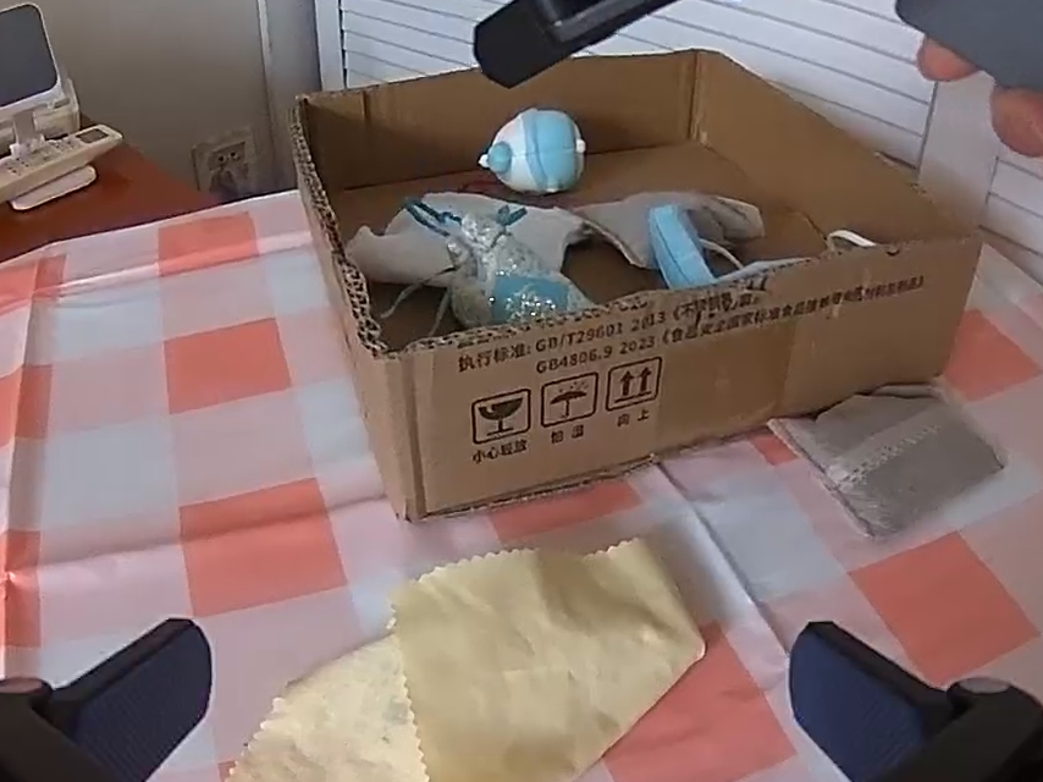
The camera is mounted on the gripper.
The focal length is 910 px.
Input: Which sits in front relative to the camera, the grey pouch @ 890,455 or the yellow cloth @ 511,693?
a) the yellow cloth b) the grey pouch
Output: a
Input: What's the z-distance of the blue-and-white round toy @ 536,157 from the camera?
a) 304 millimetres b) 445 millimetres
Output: b
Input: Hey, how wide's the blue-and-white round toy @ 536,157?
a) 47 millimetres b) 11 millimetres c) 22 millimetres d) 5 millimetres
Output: a
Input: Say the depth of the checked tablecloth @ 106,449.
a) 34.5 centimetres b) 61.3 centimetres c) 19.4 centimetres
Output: a
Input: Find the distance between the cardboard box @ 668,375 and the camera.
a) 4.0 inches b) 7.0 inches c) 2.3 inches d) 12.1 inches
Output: d
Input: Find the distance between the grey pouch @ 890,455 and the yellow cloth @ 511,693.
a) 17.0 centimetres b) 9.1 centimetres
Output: a
